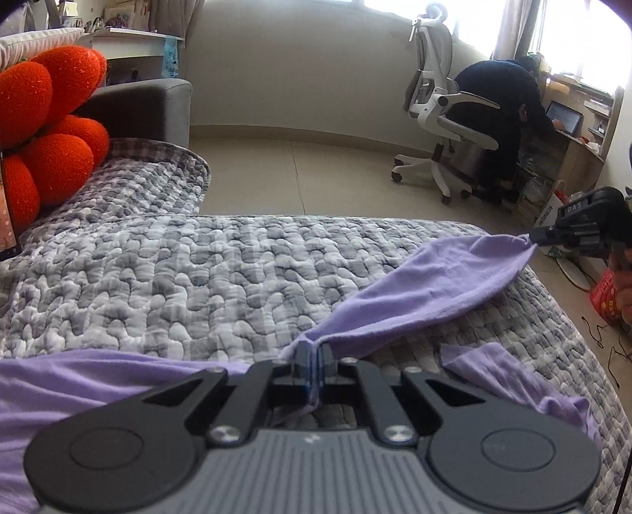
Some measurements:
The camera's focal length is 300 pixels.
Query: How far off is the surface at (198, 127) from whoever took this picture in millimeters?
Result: 1676
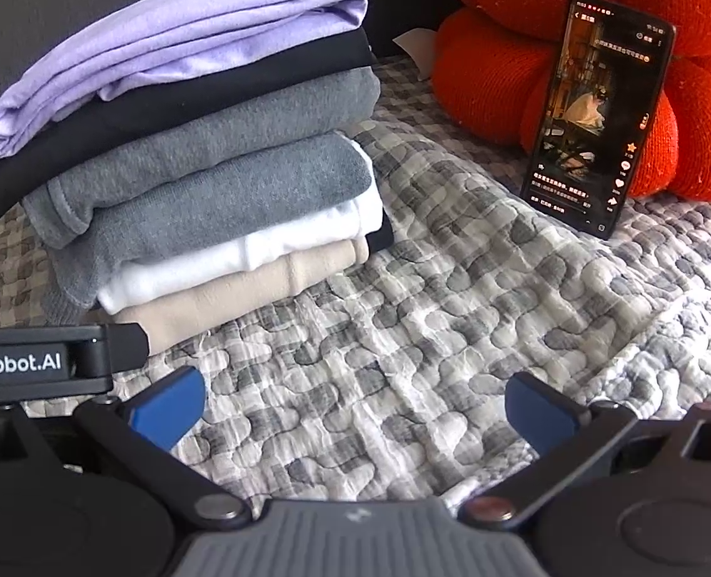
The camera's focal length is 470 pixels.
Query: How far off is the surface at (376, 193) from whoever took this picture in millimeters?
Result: 245
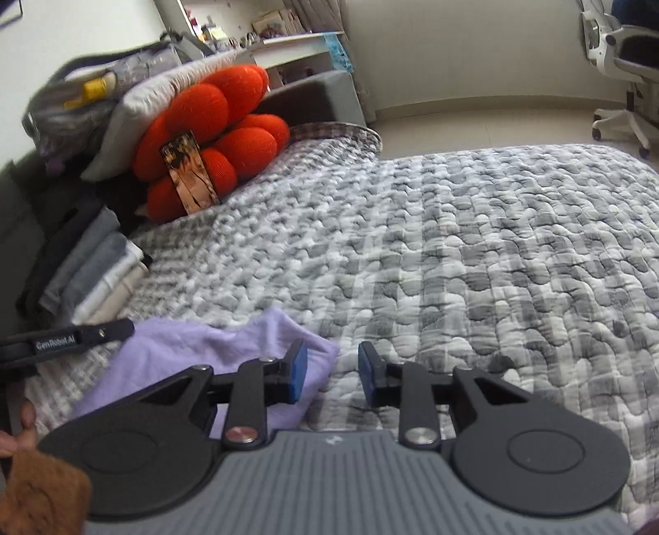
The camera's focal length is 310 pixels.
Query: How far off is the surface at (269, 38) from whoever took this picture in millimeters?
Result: 1345
